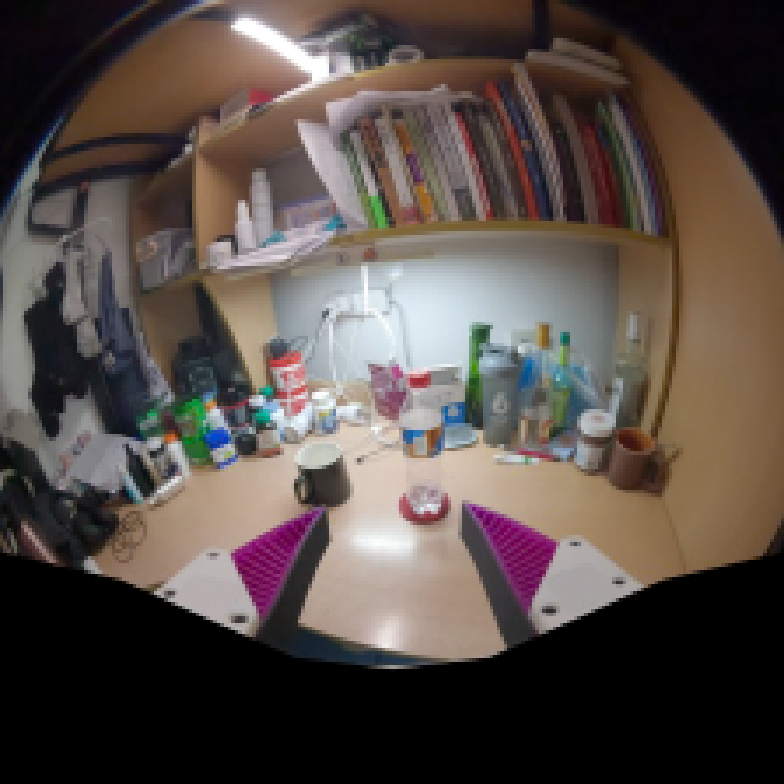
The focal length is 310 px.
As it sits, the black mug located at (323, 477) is 9.3 centimeters tall.
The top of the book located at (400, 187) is 68.6 centimeters above the tabletop.
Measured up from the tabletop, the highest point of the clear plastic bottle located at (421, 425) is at 24.8 centimeters.
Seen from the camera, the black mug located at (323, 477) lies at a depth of 52.5 centimeters.
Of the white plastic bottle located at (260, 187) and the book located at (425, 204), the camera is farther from the white plastic bottle.
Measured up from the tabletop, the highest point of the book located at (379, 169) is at 70.1 centimeters.
